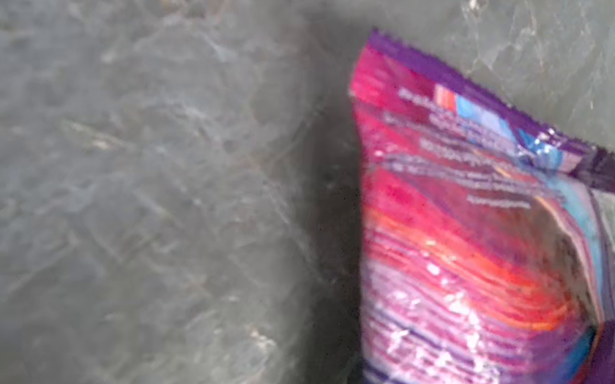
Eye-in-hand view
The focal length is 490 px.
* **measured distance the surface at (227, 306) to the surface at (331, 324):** 2.2 centimetres
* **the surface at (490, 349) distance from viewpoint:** 9.1 centimetres
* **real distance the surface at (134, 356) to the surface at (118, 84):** 3.7 centimetres
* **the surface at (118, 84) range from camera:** 8.0 centimetres
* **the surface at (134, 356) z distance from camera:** 7.6 centimetres
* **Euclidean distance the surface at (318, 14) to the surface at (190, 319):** 5.9 centimetres
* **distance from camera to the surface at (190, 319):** 8.1 centimetres
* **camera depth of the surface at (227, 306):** 8.5 centimetres
